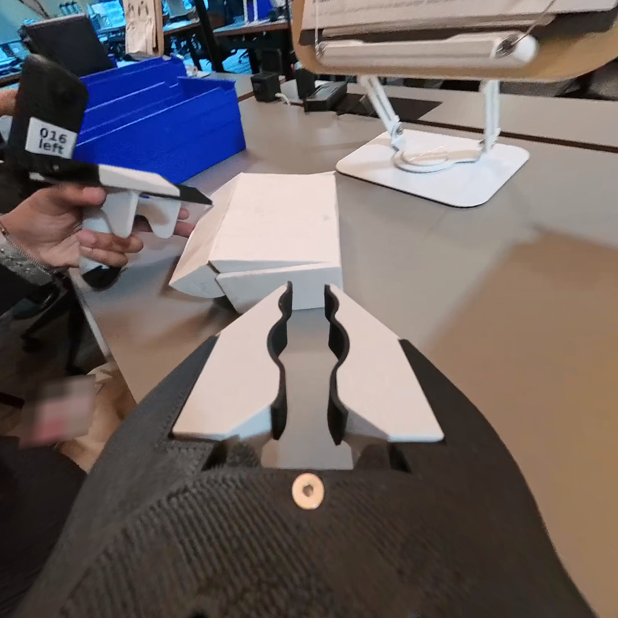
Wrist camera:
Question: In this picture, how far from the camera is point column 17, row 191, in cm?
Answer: It's roughly 73.6 centimetres from the lens.

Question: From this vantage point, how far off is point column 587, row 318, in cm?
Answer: About 20.3 centimetres.

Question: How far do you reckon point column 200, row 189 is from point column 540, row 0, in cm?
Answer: About 43.5 centimetres, straight-line.

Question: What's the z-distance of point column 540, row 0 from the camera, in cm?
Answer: 18.2 centimetres from the camera.

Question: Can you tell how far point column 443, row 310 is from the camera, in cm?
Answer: 22.9 centimetres from the camera.

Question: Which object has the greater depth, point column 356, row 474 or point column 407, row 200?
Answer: Point column 407, row 200 is the farther one.

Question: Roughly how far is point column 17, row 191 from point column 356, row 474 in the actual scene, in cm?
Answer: It's about 112.3 centimetres.

